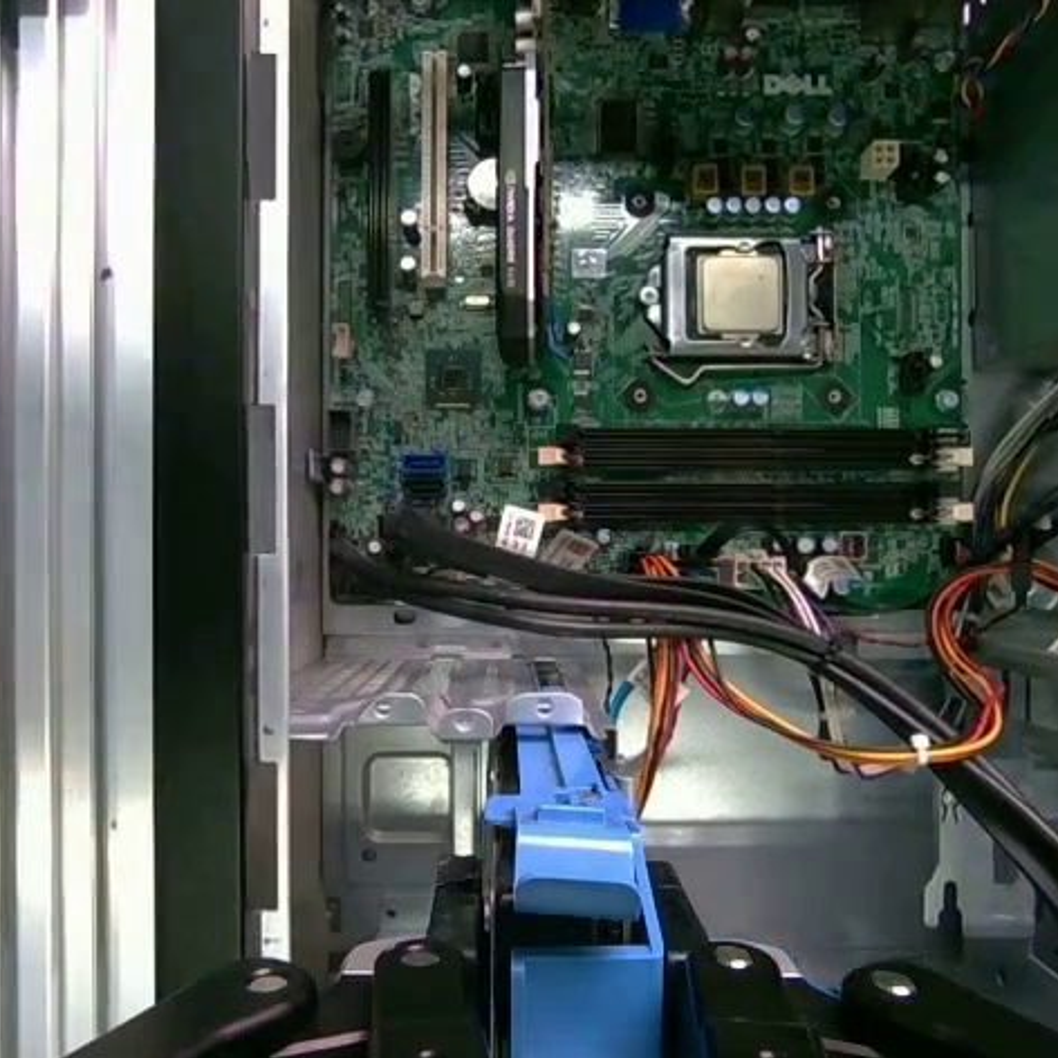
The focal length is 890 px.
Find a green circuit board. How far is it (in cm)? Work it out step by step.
Location: (693, 113)
Opposite edges: (330, 271), (962, 271)
Apparent span = 962 - 330 = 632 px
Real span ~ 24.6 cm
Distance = focal length * real span / apparent span = 890 * 24.6 / 632 = 34.6 cm
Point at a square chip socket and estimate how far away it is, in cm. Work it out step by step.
Location: (734, 303)
Opposite edges: (647, 310), (833, 304)
Apparent span = sqrt((833 - 647)**2 + (310 - 304)**2) = 186 px
Real span ~ 7.2 cm
Distance = focal length * real span / apparent span = 890 * 7.2 / 186 = 34.5 cm
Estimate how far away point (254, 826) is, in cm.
18.8
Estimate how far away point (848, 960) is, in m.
0.358
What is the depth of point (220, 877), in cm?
18.3
